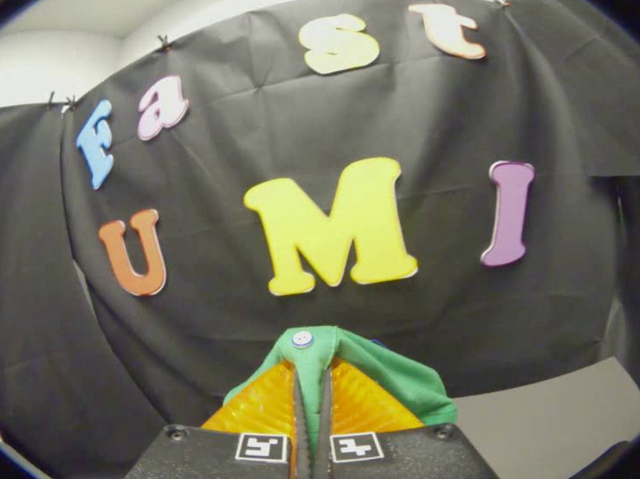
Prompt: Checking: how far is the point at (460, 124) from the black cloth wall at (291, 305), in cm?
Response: 65.0 cm

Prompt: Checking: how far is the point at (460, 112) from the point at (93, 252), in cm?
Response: 122.8 cm

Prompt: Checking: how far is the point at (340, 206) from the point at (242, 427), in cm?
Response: 56.4 cm

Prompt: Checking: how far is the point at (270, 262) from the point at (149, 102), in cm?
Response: 67.2 cm

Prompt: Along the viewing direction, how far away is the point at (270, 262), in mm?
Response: 661 mm

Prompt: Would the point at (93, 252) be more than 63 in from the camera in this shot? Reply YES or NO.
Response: NO

